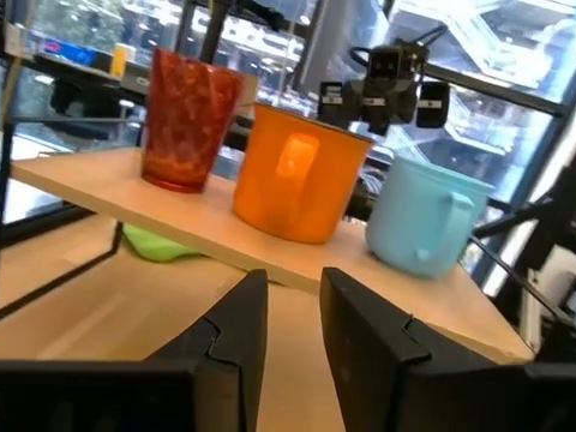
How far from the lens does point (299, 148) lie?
29.5cm

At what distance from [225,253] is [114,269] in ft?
0.846

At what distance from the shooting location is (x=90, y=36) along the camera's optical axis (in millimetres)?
3146

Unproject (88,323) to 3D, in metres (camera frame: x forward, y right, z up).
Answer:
(0.361, -0.194, -0.104)

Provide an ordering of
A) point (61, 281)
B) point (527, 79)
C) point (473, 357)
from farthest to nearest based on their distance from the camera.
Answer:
1. point (527, 79)
2. point (61, 281)
3. point (473, 357)

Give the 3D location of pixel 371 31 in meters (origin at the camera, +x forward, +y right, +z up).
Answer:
(1.353, 0.282, 0.630)

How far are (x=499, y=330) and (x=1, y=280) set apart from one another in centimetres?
45.3

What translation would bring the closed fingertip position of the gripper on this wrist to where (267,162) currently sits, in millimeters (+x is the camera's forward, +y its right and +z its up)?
(207, -19, 64)

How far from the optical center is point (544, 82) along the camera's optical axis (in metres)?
3.143

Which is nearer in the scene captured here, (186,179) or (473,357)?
(473,357)

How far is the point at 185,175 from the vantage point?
354 millimetres

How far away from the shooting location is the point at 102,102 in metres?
2.278

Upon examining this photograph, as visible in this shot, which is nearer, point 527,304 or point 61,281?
point 61,281

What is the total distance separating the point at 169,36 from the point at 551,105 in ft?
10.056

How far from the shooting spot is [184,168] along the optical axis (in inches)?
13.81

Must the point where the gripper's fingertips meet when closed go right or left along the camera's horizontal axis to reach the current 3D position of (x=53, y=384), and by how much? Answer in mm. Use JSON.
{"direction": "left", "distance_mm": 22}

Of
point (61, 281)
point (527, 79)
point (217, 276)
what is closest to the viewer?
point (61, 281)

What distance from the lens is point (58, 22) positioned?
3.132m

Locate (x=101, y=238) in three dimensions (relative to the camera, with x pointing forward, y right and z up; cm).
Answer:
(53.0, -26.4, -3.1)

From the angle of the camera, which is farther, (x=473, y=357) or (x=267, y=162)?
(x=267, y=162)

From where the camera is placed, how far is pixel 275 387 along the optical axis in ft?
1.227

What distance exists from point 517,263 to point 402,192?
1.727 feet

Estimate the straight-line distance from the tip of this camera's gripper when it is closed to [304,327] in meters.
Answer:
0.410

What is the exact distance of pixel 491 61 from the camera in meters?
3.162

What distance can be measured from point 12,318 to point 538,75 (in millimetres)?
3743

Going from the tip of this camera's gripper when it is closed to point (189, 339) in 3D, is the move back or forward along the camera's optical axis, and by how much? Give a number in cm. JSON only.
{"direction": "back", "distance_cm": 4.7}

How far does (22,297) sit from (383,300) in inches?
15.60
